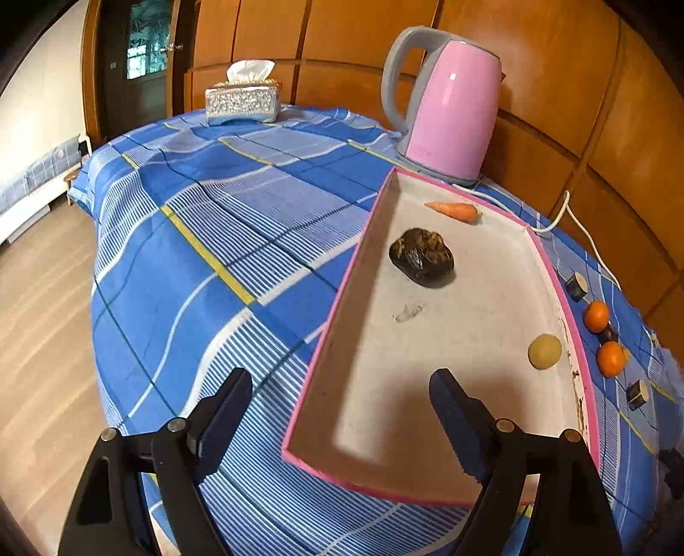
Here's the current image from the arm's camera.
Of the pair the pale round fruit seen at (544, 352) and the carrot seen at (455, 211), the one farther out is the carrot.
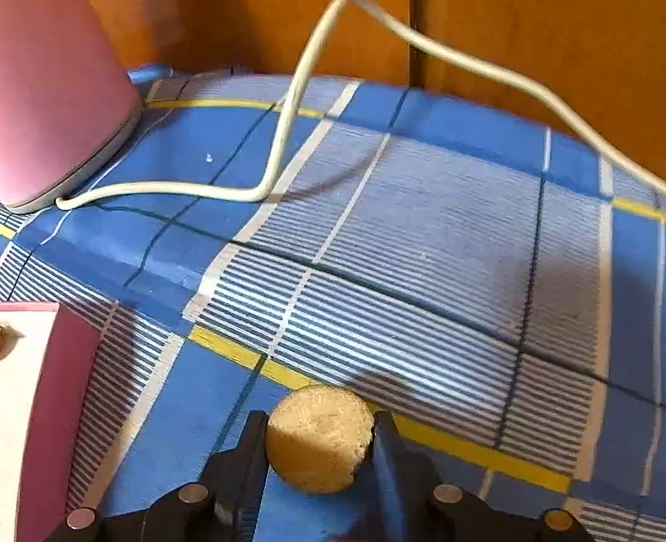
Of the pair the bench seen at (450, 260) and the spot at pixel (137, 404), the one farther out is the bench seen at (450, 260).
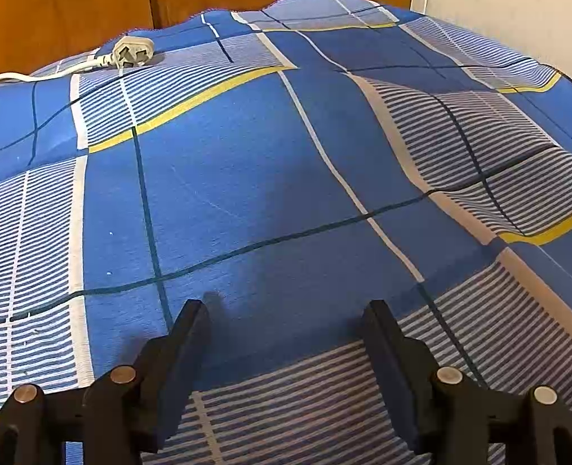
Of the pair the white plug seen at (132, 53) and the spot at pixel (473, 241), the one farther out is the white plug seen at (132, 53).
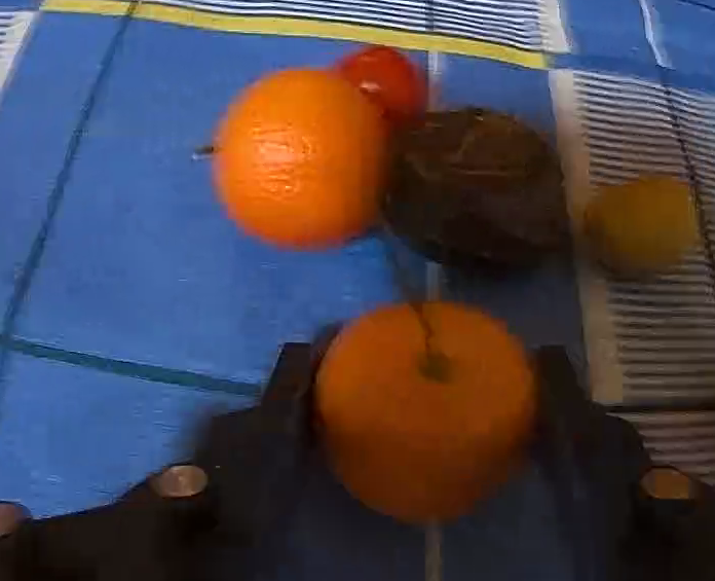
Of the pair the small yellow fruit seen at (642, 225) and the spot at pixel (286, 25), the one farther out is the spot at pixel (286, 25).
